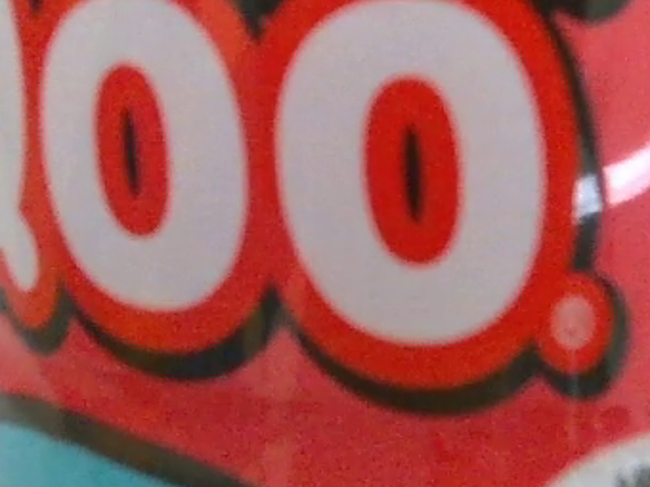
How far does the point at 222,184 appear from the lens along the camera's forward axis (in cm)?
4.9

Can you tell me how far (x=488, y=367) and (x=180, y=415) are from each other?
0.067 feet

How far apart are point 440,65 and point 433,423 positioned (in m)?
0.02

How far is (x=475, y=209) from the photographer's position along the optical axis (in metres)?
0.05

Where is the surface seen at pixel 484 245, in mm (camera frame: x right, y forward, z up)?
(10, 48, 0)

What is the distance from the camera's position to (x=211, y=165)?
0.05 metres

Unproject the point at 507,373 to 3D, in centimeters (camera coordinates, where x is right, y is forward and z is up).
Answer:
(1.2, 4.9, -0.8)

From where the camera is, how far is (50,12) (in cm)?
5.0

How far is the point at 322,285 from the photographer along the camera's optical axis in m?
0.05

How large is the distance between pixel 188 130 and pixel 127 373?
1.7 cm

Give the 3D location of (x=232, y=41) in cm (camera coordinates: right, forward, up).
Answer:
(-0.6, 4.8, 1.3)

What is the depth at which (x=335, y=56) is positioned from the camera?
0.05 meters

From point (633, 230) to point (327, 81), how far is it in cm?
2.2

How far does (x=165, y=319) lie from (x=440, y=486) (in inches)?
0.82

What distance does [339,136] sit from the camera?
0.156 feet

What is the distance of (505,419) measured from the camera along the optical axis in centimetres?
4.9

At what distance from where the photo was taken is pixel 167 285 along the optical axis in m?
0.05
